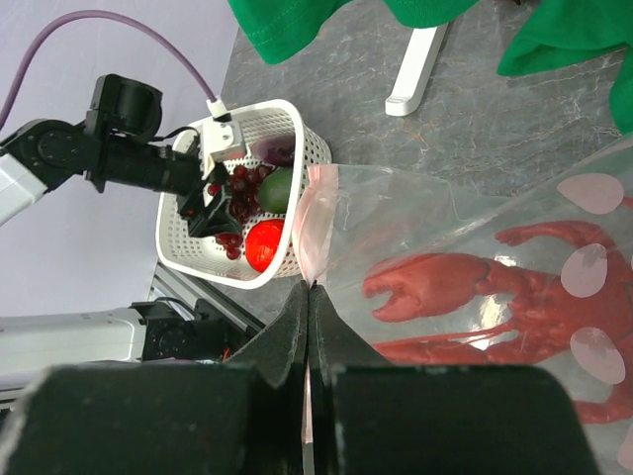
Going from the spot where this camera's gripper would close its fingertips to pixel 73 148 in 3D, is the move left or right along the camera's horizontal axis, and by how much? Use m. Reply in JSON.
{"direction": "left", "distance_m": 0.249}

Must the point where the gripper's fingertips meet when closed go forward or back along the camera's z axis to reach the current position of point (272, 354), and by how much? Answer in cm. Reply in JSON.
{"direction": "back", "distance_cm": 6.8}

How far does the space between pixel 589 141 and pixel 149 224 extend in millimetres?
773

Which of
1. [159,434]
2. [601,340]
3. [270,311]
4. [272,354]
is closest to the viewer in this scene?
[159,434]

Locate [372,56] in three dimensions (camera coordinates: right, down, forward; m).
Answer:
(0.075, -0.235, 0.498)

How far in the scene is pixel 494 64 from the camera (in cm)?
38.3

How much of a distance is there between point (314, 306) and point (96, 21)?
0.77 metres

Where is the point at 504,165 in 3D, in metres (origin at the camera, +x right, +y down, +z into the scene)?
(0.179, -0.069, 0.362)

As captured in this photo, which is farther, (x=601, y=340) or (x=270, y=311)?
(x=270, y=311)

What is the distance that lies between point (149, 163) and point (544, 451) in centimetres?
49.2

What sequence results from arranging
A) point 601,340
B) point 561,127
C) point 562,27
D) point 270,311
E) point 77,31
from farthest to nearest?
point 77,31
point 270,311
point 561,127
point 562,27
point 601,340

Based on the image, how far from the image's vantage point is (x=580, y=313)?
271mm

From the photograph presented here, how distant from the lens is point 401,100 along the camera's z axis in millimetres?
426

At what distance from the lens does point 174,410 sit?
32 mm

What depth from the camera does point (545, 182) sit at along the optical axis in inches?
13.19

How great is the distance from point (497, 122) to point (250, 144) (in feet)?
1.28

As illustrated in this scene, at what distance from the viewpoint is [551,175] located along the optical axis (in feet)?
1.09

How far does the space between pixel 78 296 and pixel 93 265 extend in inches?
2.67

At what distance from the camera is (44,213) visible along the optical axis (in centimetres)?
69.0

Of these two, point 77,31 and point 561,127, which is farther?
point 77,31

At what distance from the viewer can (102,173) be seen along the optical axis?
43.3 centimetres

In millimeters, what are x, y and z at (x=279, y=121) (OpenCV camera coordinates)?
(-48, -158, 522)

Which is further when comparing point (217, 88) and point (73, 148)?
point (217, 88)

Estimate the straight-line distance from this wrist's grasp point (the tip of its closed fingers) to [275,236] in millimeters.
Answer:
343

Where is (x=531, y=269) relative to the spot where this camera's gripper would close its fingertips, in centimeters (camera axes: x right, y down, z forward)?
(16.6, 0.3, 14.1)

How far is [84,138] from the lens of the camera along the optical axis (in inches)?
15.95

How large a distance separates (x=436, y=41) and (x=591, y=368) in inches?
13.70
